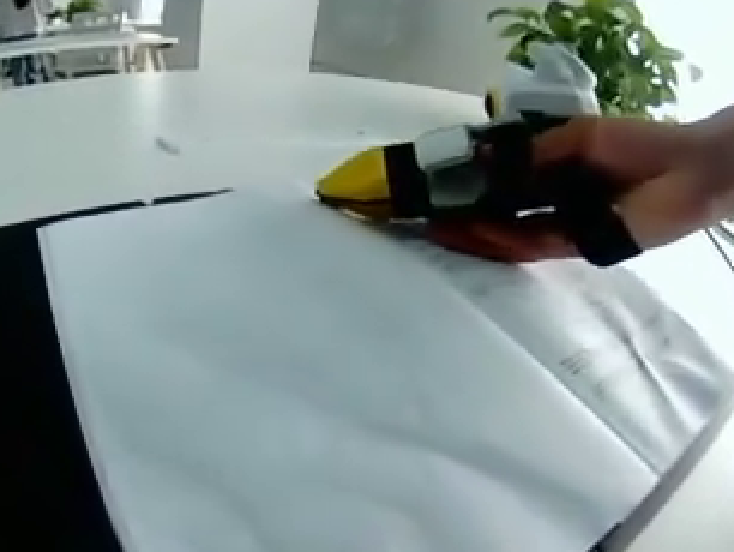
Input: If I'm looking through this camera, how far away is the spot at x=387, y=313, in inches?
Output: 9.3
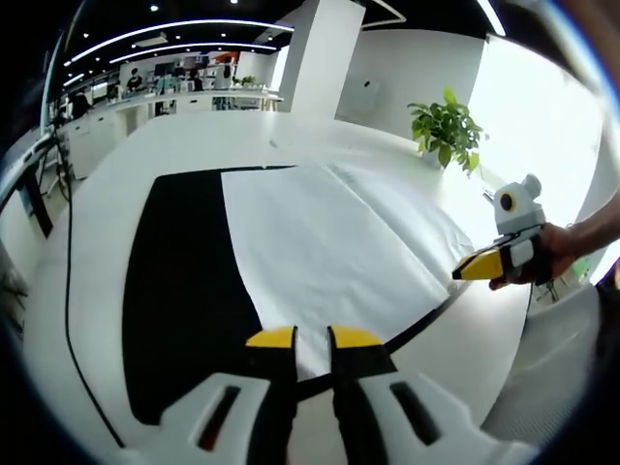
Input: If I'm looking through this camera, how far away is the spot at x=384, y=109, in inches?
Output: 100.0
